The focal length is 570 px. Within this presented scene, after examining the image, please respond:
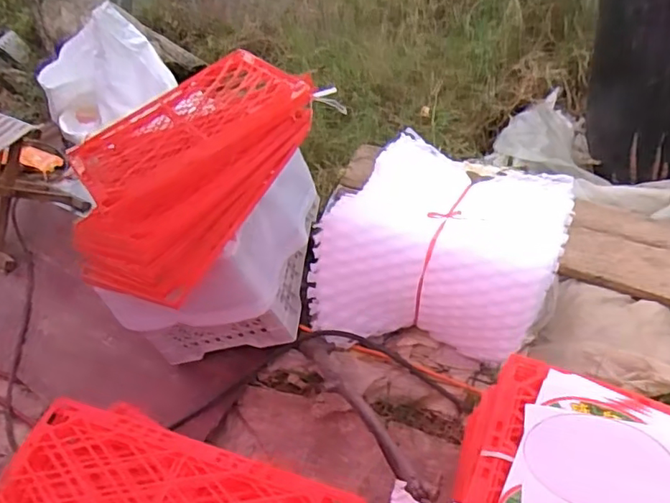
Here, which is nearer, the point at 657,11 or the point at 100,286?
the point at 100,286

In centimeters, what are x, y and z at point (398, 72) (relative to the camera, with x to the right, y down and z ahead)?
(18.9, -53.7, 171.1)

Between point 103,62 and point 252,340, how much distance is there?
1.025m

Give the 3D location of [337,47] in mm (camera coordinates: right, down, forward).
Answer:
(7, -639, 1794)

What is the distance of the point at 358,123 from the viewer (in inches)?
59.43

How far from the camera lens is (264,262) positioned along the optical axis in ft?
3.245

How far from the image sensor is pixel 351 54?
1.767m

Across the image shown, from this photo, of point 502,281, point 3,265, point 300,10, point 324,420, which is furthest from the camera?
point 300,10

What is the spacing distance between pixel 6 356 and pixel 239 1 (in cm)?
172.2

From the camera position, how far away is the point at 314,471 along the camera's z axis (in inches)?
39.08

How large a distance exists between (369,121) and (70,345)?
90.5 cm

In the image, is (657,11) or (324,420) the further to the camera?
(657,11)

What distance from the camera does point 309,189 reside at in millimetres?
1223

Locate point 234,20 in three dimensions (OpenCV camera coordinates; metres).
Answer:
(-0.416, -0.956, 2.365)

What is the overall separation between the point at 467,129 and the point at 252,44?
3.593ft

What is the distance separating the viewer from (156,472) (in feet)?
2.238

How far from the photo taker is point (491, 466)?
2.236ft

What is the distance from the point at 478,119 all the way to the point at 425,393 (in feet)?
2.885

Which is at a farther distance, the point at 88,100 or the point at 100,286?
the point at 88,100

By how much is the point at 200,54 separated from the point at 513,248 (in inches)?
72.88

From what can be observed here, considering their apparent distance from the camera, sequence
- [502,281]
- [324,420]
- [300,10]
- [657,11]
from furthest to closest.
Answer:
[300,10] > [657,11] > [324,420] > [502,281]

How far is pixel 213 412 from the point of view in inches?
41.67

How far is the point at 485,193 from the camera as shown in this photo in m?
1.027
